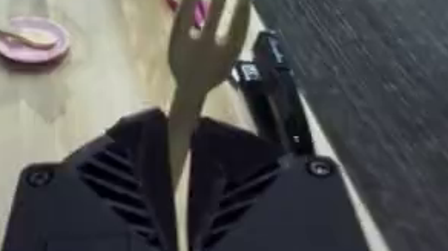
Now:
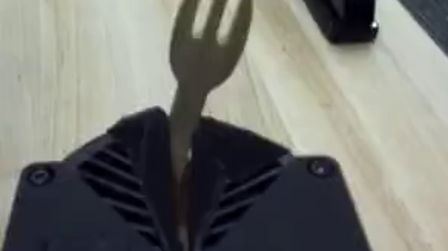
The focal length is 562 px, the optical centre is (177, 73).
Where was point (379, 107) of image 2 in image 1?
out of view
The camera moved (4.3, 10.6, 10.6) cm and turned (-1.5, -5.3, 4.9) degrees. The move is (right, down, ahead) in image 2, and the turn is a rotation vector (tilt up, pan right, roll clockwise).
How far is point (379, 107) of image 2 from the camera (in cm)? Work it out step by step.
Match in image 1: out of view, so can't triangulate
Depth ≈ 33.9 cm
